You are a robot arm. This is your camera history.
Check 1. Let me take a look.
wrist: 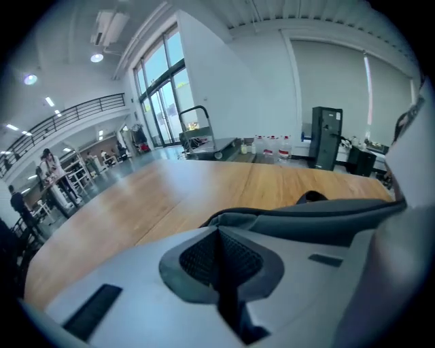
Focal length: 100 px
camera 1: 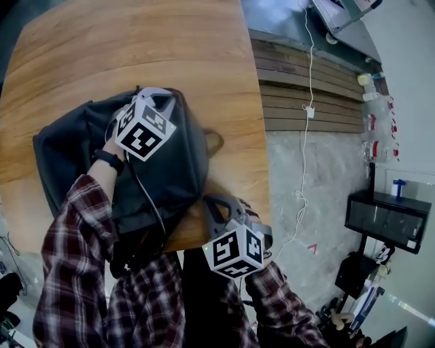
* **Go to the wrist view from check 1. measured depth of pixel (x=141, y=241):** 15.5 cm.
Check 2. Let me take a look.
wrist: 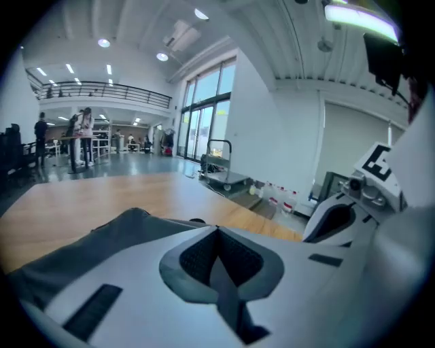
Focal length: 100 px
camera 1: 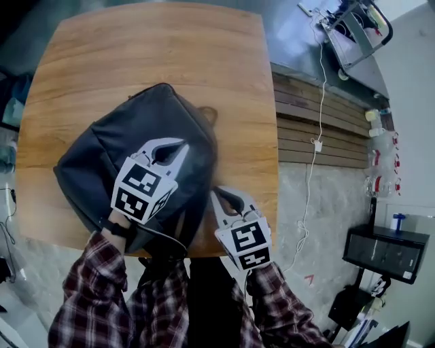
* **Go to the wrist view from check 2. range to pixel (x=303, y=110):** 161.1 cm.
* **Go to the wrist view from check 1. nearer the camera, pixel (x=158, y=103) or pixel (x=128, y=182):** Pixel (x=128, y=182).
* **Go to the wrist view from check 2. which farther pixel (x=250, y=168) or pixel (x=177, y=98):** Pixel (x=177, y=98).
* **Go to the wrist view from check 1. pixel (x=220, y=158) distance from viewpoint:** 178.0 cm.
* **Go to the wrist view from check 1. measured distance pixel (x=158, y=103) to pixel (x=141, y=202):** 486.5 cm.
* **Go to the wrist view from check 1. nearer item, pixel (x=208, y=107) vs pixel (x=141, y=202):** Pixel (x=141, y=202).
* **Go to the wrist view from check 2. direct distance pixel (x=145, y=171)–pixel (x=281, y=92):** 398.9 cm.
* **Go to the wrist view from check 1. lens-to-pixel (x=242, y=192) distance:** 22.8 cm.
